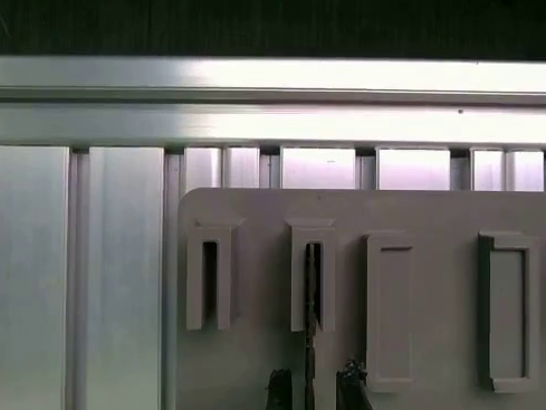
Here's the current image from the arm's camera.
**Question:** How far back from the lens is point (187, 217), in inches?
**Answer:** 7.0

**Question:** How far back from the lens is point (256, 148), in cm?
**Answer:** 18.4

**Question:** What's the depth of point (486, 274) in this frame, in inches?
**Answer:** 6.7

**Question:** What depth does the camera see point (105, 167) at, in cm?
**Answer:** 18.3

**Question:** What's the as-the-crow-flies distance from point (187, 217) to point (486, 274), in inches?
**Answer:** 4.7

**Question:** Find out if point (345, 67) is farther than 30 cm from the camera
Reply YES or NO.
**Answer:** NO.

